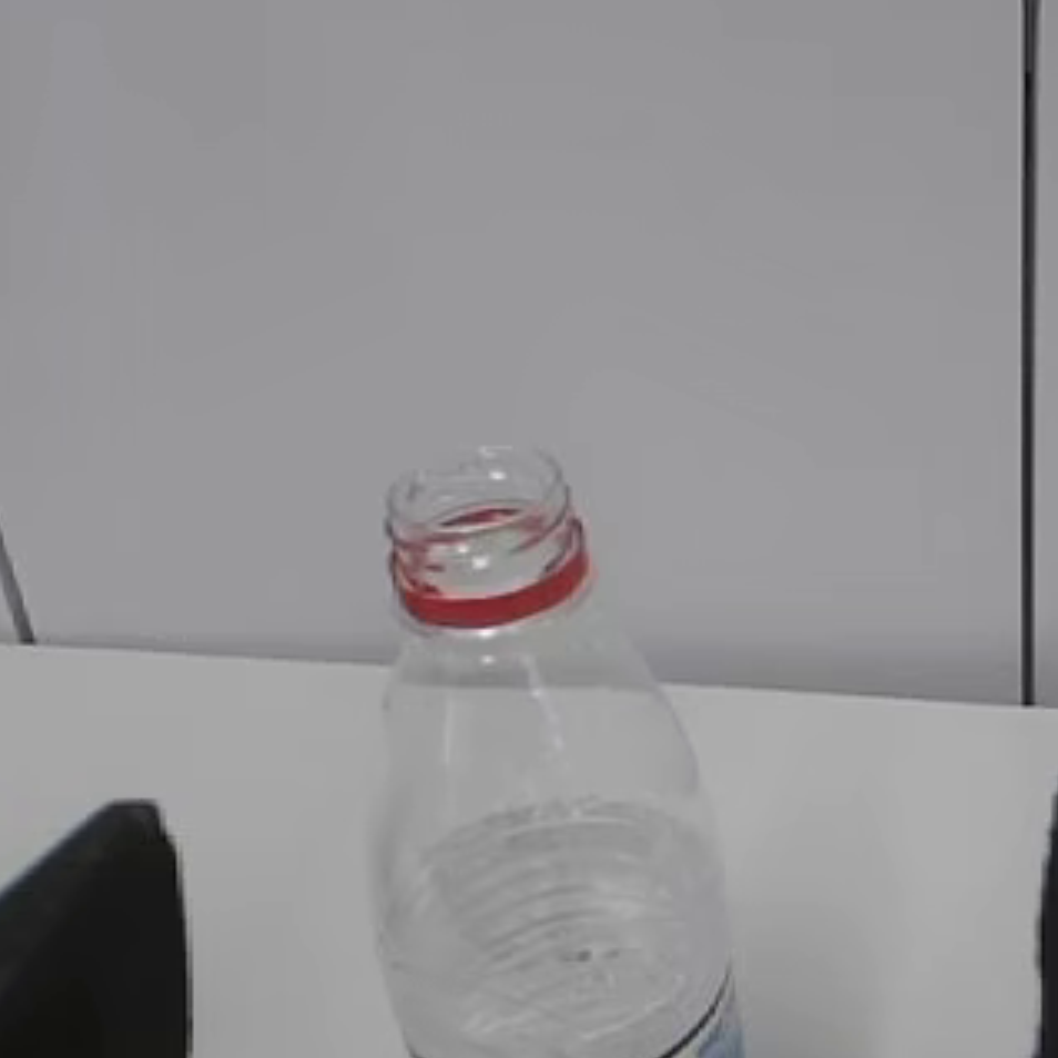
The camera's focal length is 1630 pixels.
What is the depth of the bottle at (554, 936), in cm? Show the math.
Real size ≈ 6.2 cm
Endpoints: (379, 960), (726, 914)
Size in the image = √((726 - 379)² + (960 - 914)²) = 350 px
Depth = focal length × real size / size in the image = 1630 × 6.2 / 350 = 28.9 cm
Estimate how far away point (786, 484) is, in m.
0.556
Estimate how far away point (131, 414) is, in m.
0.624
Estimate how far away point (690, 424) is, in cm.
55.6
